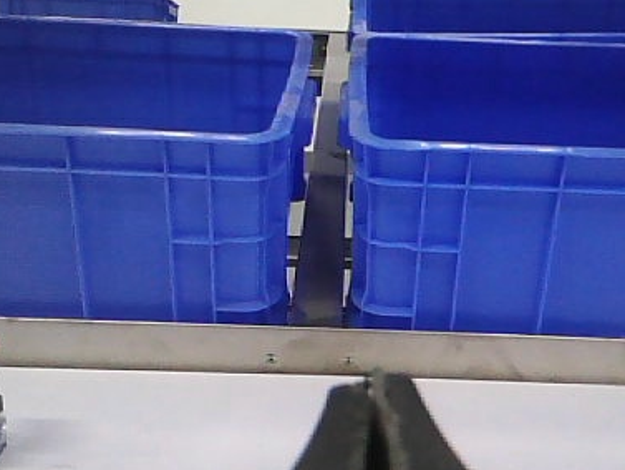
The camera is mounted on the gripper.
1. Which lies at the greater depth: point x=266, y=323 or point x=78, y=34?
point x=78, y=34
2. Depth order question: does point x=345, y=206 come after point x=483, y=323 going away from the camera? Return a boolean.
true
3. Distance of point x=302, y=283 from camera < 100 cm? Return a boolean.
true
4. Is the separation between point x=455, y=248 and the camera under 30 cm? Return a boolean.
false
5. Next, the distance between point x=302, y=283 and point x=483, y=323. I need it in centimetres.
14.4
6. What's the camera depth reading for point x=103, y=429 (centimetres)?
52.8
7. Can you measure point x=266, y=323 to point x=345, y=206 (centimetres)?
20.6
